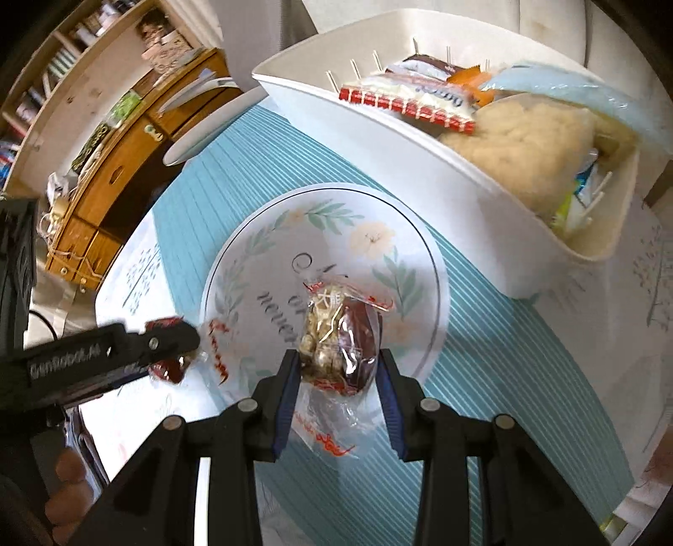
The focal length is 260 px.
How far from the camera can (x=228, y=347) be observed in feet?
0.624

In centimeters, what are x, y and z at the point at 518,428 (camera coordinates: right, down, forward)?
(5.6, 4.3, 5.8)

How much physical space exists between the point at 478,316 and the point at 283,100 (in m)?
0.231

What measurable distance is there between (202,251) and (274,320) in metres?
0.118

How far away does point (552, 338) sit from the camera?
12.3cm

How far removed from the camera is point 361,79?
0.103 m

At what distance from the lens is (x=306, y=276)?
0.186 metres

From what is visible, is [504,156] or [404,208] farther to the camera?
[404,208]

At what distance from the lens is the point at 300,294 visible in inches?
7.24

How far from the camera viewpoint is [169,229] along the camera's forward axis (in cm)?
26.8

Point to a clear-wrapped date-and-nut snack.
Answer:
[340,340]

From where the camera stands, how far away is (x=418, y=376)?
0.145 metres

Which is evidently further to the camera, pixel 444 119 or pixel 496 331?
pixel 496 331

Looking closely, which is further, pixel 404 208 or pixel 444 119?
pixel 404 208

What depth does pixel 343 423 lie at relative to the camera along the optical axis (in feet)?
0.489

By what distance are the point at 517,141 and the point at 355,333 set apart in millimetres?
114

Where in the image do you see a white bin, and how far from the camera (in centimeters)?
(420,139), 9.0 centimeters

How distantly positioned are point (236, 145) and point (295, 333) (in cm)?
25.9

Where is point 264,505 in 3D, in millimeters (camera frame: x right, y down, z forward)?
(-57, 166, 143)

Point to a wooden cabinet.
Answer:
(109, 177)
